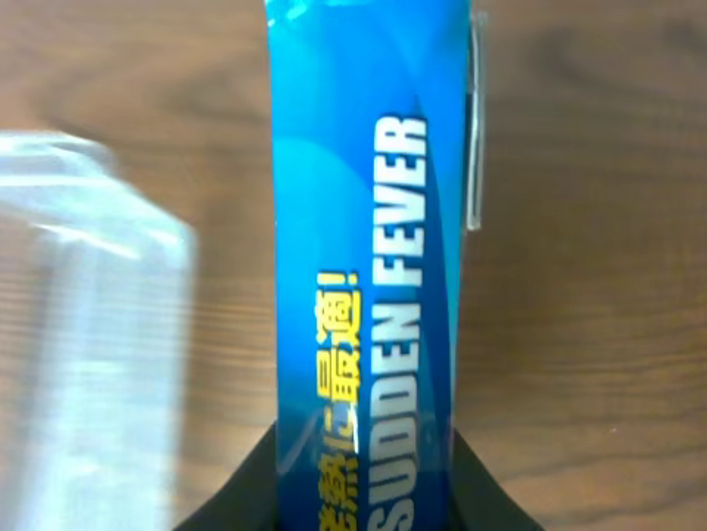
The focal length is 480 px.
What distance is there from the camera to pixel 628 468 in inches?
9.13

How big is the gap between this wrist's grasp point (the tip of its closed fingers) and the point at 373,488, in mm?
41

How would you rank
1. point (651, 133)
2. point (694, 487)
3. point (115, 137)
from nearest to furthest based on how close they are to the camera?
point (694, 487) → point (651, 133) → point (115, 137)

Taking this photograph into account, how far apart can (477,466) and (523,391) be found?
0.633ft

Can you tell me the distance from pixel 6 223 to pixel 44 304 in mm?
67

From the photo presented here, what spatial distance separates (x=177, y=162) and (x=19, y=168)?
0.392 ft

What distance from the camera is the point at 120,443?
0.283 meters

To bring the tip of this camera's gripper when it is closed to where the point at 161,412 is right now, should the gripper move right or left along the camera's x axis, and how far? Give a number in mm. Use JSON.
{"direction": "left", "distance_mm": 114}

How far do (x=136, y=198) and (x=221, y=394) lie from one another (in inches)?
5.44

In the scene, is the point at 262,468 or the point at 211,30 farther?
the point at 211,30

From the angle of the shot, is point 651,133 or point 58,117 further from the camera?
point 58,117

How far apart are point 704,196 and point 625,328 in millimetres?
82

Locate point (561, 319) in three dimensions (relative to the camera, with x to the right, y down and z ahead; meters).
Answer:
(0.110, 0.028, 0.250)

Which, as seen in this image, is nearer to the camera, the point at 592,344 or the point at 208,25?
the point at 592,344

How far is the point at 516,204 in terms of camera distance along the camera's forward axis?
0.868 feet

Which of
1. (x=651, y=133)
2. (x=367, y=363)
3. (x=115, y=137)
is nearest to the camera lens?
(x=367, y=363)

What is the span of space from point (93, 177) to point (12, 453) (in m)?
0.179

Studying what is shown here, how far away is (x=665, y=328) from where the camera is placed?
0.786 feet

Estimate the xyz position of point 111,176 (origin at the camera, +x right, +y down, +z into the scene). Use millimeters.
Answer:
(-160, -59, 316)

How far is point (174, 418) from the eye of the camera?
28.0 cm

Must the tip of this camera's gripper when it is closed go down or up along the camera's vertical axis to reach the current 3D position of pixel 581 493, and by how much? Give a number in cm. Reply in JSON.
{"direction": "down", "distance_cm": 7.9}

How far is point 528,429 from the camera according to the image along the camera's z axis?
24.3 cm

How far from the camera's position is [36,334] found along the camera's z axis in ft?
1.003

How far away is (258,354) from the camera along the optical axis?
10.90 inches

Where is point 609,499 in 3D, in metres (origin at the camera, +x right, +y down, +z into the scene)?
(0.126, 0.115, 0.231)

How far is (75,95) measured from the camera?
1.095 ft

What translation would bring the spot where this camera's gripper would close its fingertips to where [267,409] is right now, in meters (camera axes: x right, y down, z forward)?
(-0.050, 0.047, 0.176)
